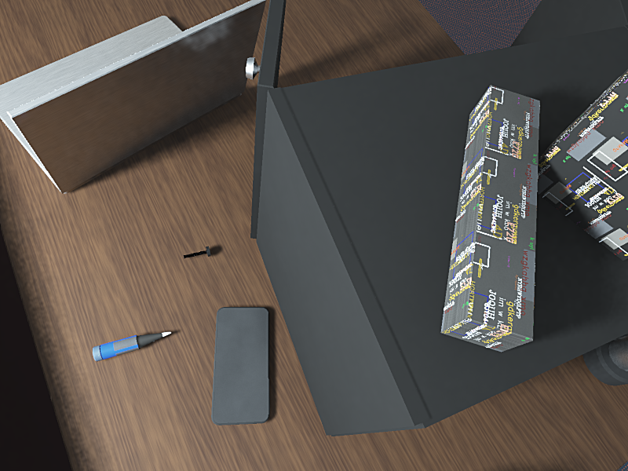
Operator: Camera distance of the box at (496, 225)?
Robot: Roughly 28.8 centimetres.
Operator: For this image, determine the depth of the phone at (242, 366).
Robot: Roughly 54.1 centimetres.
Operator: At what distance from the camera does the laptop at (128, 93) appear?
Robot: Roughly 51.6 centimetres.
Operator: Range to the marker at (124, 345)?
Robot: Roughly 52.1 centimetres.
Operator: Say the depth of the spot at pixel (232, 344).
Robot: Roughly 55.1 centimetres.
